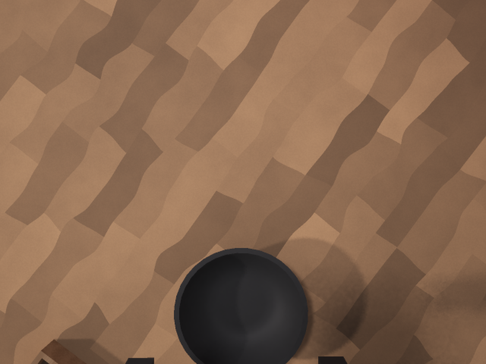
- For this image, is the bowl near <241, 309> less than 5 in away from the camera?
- no
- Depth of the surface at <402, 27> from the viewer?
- 22.5 cm
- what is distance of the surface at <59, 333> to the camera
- 23.1 cm
